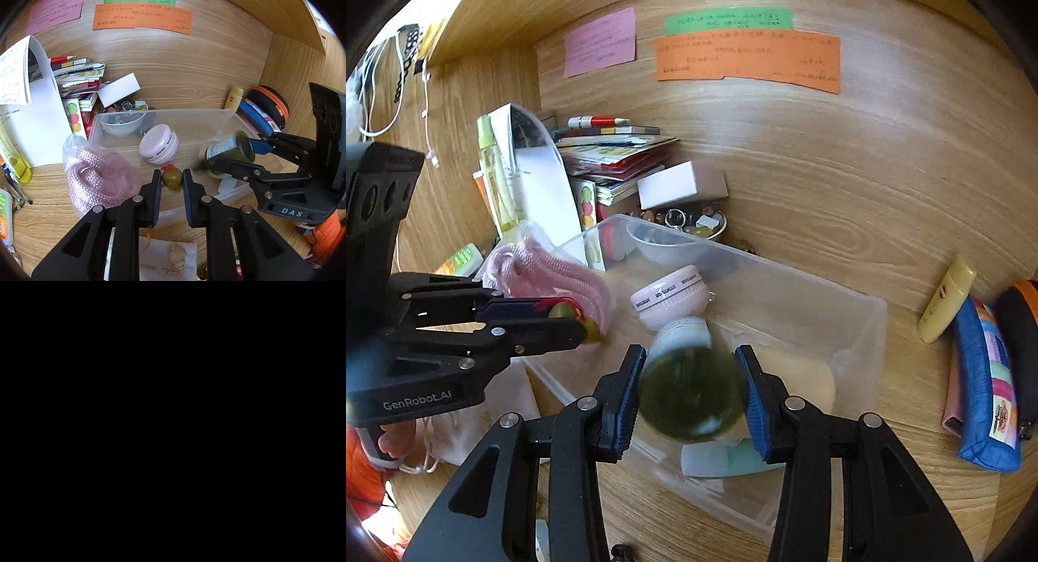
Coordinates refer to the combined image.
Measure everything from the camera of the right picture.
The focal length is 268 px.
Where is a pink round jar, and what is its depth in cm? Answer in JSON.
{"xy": [671, 294], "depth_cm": 19.0}
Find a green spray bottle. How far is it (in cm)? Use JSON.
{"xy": [690, 381], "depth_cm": 9.2}
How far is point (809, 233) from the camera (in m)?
0.273
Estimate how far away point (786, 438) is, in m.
0.066
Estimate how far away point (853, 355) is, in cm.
17.4
